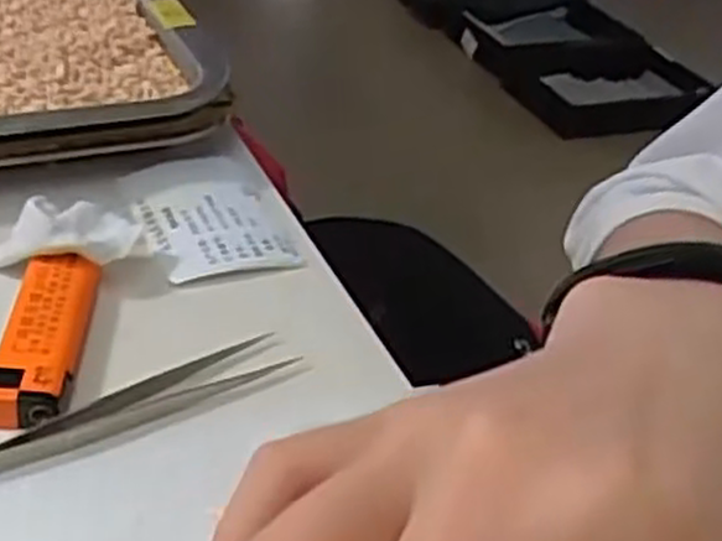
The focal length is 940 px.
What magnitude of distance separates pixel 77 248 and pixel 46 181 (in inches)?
2.49

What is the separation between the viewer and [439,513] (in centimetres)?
15.6

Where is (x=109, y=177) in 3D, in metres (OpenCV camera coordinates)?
(-0.103, -0.038, 0.376)

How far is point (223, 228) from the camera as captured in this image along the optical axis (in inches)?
14.21

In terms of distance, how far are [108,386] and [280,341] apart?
2.42 inches

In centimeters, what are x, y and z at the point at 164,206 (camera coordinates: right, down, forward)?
(-7.8, -2.6, 36.8)

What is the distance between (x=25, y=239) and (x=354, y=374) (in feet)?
0.40

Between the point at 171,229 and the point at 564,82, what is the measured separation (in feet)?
6.49

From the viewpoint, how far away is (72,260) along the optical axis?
318 mm

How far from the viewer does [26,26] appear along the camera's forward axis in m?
0.42

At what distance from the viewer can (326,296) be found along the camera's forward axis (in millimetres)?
342

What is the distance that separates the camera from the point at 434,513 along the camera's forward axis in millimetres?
157

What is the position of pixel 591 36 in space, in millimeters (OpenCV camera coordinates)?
(623, -641, 2596)

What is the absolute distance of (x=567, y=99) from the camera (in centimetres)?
224.3

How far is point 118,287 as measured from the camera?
0.33 metres

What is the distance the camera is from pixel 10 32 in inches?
16.34

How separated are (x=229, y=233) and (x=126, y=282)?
0.153 ft

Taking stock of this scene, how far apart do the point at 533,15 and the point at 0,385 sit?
7.919ft
